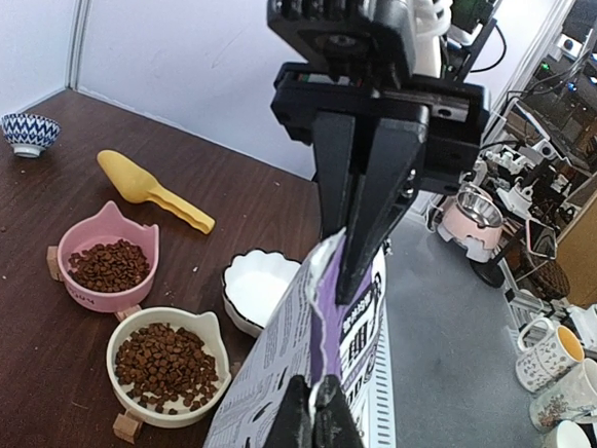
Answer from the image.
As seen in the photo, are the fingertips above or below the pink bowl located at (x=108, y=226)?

below

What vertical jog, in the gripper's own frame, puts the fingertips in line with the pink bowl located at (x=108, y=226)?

down by 9.6 cm

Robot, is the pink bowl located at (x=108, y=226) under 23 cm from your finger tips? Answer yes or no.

no

